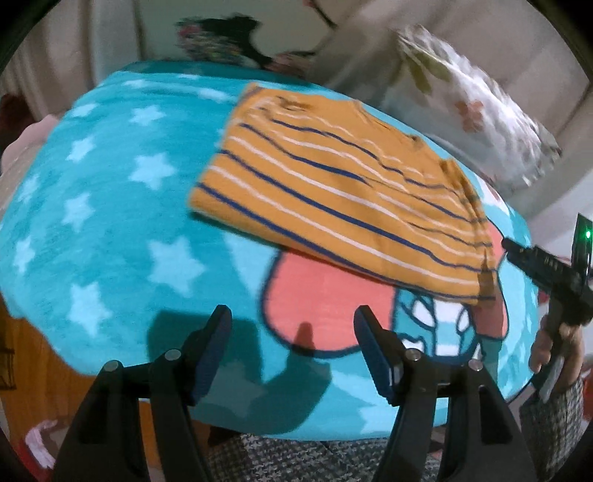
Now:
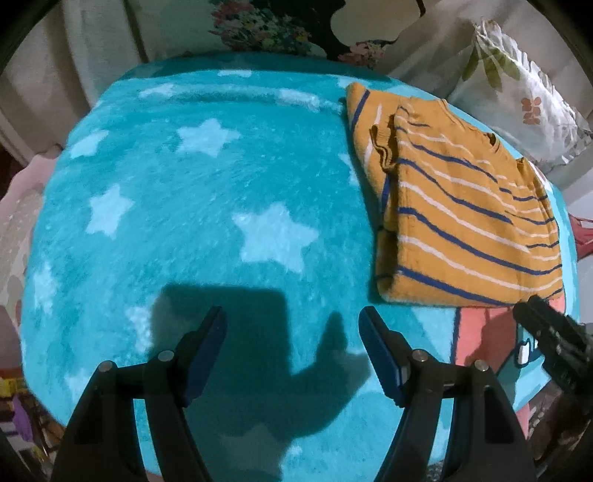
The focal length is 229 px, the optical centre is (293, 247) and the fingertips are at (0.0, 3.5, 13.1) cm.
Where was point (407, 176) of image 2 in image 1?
[238, 134]
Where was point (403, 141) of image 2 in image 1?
[255, 115]
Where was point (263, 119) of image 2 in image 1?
[184, 107]
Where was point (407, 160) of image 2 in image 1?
[244, 124]
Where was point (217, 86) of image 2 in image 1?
[168, 84]
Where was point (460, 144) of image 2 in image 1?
[340, 126]
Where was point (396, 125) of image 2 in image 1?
[260, 107]
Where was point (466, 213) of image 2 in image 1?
[301, 167]
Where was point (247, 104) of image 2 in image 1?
[181, 97]
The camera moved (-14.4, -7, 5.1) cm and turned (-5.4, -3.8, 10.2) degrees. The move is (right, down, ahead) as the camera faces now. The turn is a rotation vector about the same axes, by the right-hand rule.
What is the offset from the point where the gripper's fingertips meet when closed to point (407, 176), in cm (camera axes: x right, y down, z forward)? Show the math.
Match in image 1: (238, 134)
Lens distortion: too large to triangulate
Depth by eye ≈ 14.5 cm
Right of the camera ≈ 8.3 cm
Down from the camera ≈ -5.1 cm
Offset = (right, down, depth) - fingertips = (8.3, -5.1, 14.5) - (0.0, 3.5, 13.1) = (8.3, -8.6, 1.4) cm
If I closed now, would that point be between the fingertips? no
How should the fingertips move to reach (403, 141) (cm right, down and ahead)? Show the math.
Match in image 1: (255, 115)
Lens distortion: too large to triangulate
Depth by eye ≈ 15.5 cm
Right of the camera ≈ 9.0 cm
Down from the camera ≈ -8.6 cm
Offset = (right, down, depth) - fingertips = (9.0, -8.6, 15.5) - (0.0, 3.5, 13.1) = (9.0, -12.1, 2.4) cm
If I closed now, would that point be between the fingertips? no
